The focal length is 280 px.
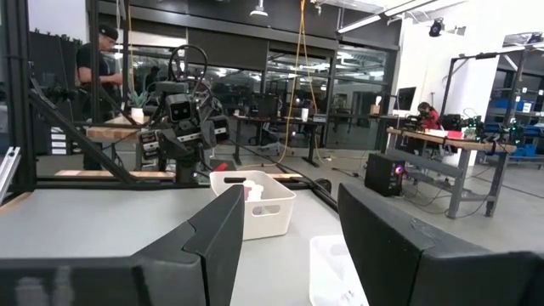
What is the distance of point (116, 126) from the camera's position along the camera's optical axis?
5.598 ft

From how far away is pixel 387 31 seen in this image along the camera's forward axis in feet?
15.18

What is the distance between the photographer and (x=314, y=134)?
4305 mm

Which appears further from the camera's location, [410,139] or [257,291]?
[410,139]

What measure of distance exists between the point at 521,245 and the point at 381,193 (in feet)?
4.35

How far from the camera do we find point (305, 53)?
4307mm

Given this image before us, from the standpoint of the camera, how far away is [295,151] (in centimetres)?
469.7

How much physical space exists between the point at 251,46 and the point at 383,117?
7.096 feet

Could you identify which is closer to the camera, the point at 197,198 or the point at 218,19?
the point at 197,198

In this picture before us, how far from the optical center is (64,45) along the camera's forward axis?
1916 mm

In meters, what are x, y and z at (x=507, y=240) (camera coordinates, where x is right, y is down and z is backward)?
(2.097, 0.791, -2.404)

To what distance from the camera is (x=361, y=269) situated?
0.09 m

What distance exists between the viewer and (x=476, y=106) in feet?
11.47

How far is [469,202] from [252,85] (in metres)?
3.13

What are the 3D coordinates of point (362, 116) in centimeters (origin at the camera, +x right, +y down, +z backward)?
(161.5, -58.5, -478.0)

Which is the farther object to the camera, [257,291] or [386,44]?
[386,44]

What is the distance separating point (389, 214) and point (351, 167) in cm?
444.7

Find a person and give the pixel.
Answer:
(86,59)
